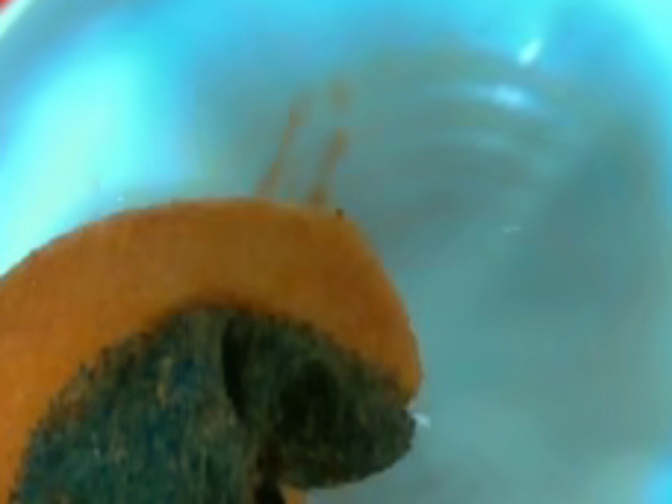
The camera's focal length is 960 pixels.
> depth of point <57, 231>
Reply in plain English.
It's roughly 0.125 m from the lens.
> How far is point <57, 231> located from point <16, 36>? Reply in plain English.
I get 0.026 m.
> Could you check if point <396, 113> is closer to the camera than 0.29 m? (yes/no)
Yes
> How far is point <325, 334> to point <13, 322>? Reply in plain English.
Somewhere around 0.029 m.
> Point <325, 334> vs point <266, 69>: is the first one farther from the camera? (yes/no)
No
> From where this photo was taken, how far away is point <420, 464>? Reply in plain English.
Approximately 0.165 m.
